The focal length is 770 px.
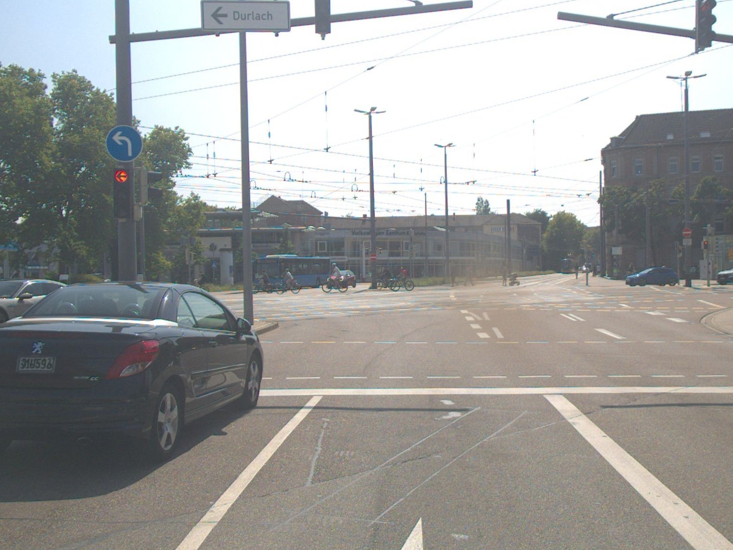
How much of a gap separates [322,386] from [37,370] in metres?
4.93

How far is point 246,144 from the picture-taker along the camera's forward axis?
67.8 feet

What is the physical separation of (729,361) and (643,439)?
292 inches

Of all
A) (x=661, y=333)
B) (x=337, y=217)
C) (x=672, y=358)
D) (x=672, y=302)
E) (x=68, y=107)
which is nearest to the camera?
(x=672, y=358)

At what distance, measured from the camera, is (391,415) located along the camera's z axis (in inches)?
330

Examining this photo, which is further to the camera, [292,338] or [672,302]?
[672,302]

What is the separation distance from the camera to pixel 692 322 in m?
23.3

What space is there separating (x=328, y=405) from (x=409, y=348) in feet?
23.0

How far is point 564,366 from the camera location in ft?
41.4

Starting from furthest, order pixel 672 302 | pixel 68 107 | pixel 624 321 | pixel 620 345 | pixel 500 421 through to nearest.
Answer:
1. pixel 68 107
2. pixel 672 302
3. pixel 624 321
4. pixel 620 345
5. pixel 500 421

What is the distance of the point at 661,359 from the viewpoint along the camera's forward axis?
1357cm

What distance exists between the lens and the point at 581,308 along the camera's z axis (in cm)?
2966

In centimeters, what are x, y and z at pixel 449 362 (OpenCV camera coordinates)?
(142, 143, 1315)

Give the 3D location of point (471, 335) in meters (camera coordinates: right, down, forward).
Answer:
(2.64, 1.44, 19.10)

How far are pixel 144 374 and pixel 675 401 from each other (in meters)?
6.36

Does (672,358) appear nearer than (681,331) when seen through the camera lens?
Yes

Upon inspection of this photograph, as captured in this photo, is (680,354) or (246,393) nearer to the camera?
(246,393)

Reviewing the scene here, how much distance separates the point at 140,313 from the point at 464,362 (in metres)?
8.10

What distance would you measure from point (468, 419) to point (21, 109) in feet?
203

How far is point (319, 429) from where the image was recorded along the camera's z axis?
24.7 ft

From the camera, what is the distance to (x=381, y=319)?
24335mm

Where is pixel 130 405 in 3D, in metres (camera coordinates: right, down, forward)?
(-1.79, 0.94, 5.91)

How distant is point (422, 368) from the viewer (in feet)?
40.3
